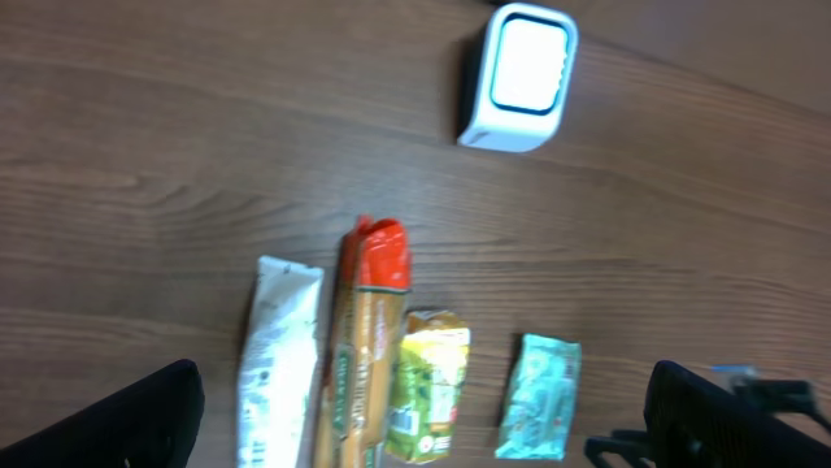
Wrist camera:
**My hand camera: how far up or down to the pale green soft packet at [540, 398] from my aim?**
0.279 meters down

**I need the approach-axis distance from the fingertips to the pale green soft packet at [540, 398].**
0.254 meters

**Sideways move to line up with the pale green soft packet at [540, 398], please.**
0.130 meters to the right

